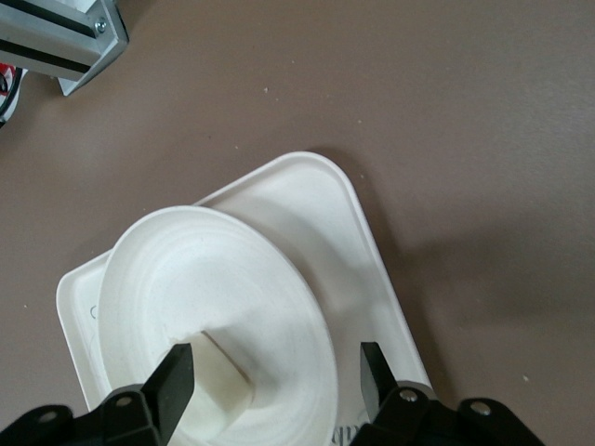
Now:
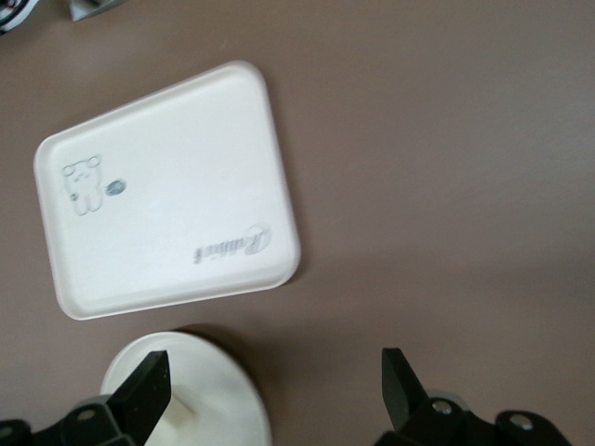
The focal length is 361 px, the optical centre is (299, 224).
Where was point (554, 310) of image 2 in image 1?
out of view
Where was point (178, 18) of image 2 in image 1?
[191, 63]
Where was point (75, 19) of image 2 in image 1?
[66, 93]
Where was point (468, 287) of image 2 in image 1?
out of view
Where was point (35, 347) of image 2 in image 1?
out of view
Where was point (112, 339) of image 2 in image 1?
out of view
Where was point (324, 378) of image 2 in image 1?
out of view
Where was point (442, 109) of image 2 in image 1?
out of view
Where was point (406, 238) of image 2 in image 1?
out of view
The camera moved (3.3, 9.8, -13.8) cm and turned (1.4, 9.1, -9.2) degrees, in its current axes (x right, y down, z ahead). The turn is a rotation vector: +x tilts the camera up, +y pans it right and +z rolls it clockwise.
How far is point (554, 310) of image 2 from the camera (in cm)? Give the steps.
Match in image 1: out of view, so can't triangulate
Depth ≈ 27.4 cm
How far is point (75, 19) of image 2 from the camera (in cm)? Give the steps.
Match in image 1: (66, 93)
Lens distortion: small
Corrected for the turn = (66, 93) rotated by (-1.4, -9.1, 9.2) degrees = (6, 43)
Disparity in x = 6 - 75 = -69 px
Pixels from centre = 6 - 299 = -293 px
Depth = (focal length · move right - pixels from centre · move ahead) / disparity = (361 · 3.3 - (-293) · (-13.8)) / (-69) = (1191.3 - 4043.4) / (-69) = -2852.1 / (-69) = 41.3 cm
